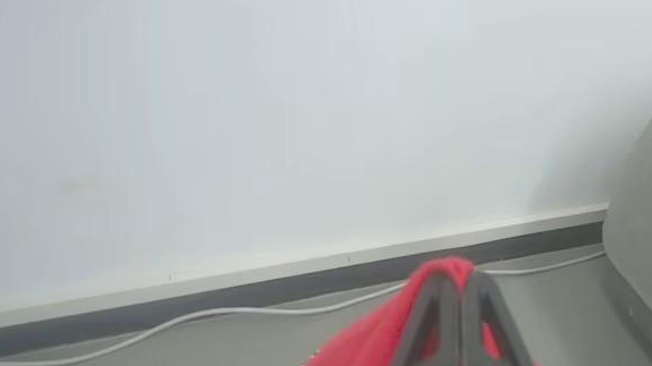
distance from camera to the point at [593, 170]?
73.4 cm
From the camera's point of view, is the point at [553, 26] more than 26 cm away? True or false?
True
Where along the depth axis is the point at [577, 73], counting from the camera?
64.0 cm
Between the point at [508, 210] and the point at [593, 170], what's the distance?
13.6 cm
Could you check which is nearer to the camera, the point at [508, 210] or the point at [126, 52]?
The point at [126, 52]
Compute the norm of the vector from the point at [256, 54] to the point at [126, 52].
11.3 cm
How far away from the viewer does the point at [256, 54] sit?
58.7 cm
